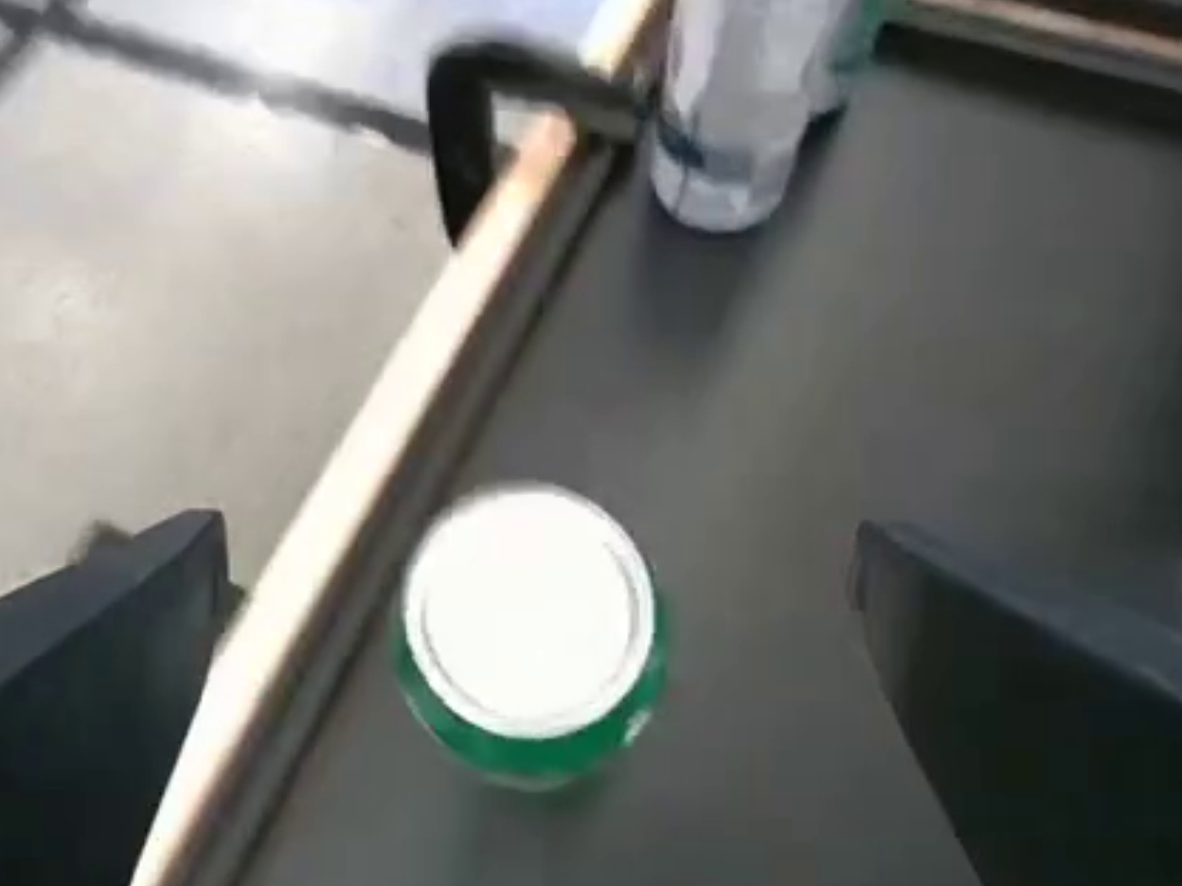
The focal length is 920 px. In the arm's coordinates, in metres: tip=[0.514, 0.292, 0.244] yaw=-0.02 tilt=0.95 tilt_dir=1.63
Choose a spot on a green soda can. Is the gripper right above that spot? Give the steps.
Green soda can: at (529, 634)
Where the gripper would land: (569, 850)
Offset right in the picture: about -0.004 m
Offset up in the picture: about 0.025 m
Picture right, in the arm's axes = (cos(yaw), sin(yaw)) = (cos(-0.02), sin(-0.02)) = (1.000, -0.020)
Picture up, in the arm's axes = (-sin(yaw), cos(yaw)) = (0.020, 1.000)
Move = offset right * picture right + offset up * picture up = -0.004 * (1.000, -0.020) + 0.025 * (0.020, 1.000) = (-0.004, 0.025) m
Target = tip + move = (0.514, 0.292) + (-0.004, 0.025) = (0.510, 0.317) m
Length of the move = sqrt((-0.004)^2 + 0.025^2) = 0.025 m
Lined up (within 0.02 m)? 0.025 >= 0.02, so no
